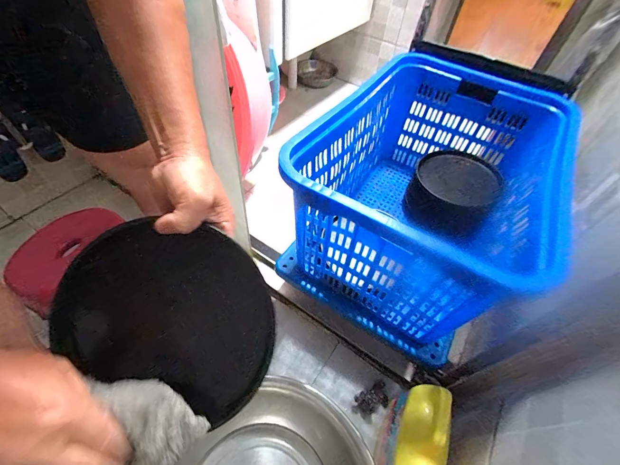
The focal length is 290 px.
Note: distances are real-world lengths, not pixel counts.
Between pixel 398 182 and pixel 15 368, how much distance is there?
952mm

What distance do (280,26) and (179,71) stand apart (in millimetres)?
828

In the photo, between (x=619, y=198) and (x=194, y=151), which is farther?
(x=619, y=198)

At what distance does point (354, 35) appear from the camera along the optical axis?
145.0 cm

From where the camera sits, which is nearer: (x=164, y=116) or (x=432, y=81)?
(x=164, y=116)

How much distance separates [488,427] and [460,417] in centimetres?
6.5

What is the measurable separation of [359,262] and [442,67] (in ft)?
1.972

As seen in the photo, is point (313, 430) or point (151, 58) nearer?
point (151, 58)

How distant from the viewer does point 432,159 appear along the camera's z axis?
0.939 metres

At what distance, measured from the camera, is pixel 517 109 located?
73.0 cm

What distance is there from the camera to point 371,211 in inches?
17.09

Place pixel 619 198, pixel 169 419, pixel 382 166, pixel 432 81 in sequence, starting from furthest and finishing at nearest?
1. pixel 382 166
2. pixel 432 81
3. pixel 619 198
4. pixel 169 419

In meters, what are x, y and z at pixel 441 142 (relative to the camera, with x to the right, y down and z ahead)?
(0.404, -0.277, 0.904)

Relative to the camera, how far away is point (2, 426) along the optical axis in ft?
0.676

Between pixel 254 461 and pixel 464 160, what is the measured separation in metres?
0.956

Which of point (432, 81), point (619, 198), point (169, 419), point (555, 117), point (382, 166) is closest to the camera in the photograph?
point (169, 419)

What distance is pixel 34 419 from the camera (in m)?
0.216

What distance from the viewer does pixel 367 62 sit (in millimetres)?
1473

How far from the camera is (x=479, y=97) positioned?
785 millimetres

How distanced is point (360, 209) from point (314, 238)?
19.0 centimetres

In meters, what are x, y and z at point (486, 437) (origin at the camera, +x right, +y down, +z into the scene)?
(0.282, 0.327, 0.470)

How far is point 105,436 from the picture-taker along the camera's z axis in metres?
0.247

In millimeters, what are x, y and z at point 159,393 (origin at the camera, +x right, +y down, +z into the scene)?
(-153, 163, 298)
